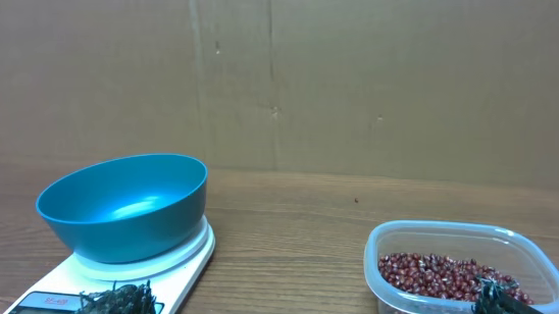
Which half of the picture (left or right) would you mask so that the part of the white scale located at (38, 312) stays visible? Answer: right
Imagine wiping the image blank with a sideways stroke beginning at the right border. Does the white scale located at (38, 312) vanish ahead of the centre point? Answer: no
